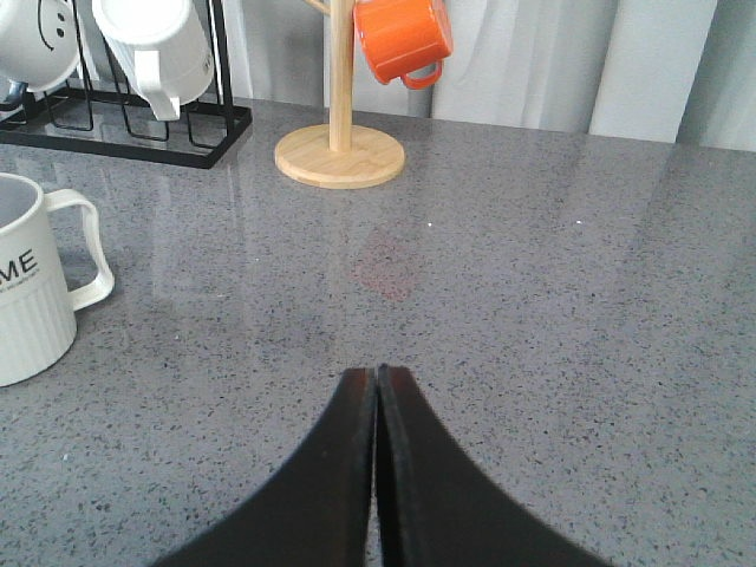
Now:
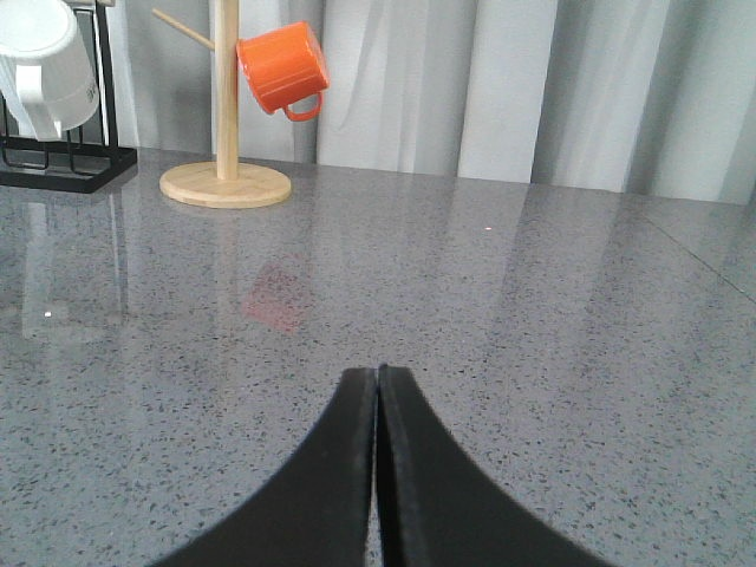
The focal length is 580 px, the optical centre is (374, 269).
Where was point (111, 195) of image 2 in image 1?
[229, 170]
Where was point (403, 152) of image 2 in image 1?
[529, 105]
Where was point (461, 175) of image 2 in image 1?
[593, 132]
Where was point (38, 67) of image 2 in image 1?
[155, 52]
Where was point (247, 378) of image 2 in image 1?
hidden
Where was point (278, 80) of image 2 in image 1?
[396, 50]
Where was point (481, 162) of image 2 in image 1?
[619, 116]
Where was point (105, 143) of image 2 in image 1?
[220, 101]
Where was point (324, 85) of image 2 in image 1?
[446, 53]
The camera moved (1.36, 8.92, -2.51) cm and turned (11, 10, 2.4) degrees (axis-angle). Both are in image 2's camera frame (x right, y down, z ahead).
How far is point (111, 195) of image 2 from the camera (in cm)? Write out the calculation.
Match in image 1: (229, 170)
Lens distortion: small
With the camera's turn undone = (229, 170) rotated by (-11, -10, -2.4) degrees = (116, 289)
Disparity in y = 289 - 195 = 94 px
Pixels from centre = 289 - 269 = 20 px
Depth = (focal length * move down - pixels from centre * move ahead) / disparity = (580 * 8.92 - 20 * (-2.51)) / 94 = (5173.6 - (-50.2)) / 94 = 5223.8 / 94 = 55.6 cm
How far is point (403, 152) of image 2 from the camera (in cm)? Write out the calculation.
Match in image 1: (529, 105)
Lens distortion: small
With the camera's turn undone = (529, 105) rotated by (-11, -10, -2.4) degrees = (416, 220)
Disparity in y = 220 - 152 = 68 px
Pixels from centre = 220 - 269 = -49 px
Depth = (focal length * move down - pixels from centre * move ahead) / disparity = (580 * 8.92 - (-49) * (-2.51)) / 68 = (5173.6 - 122.99) / 68 = 5050.61 / 68 = 74.3 cm
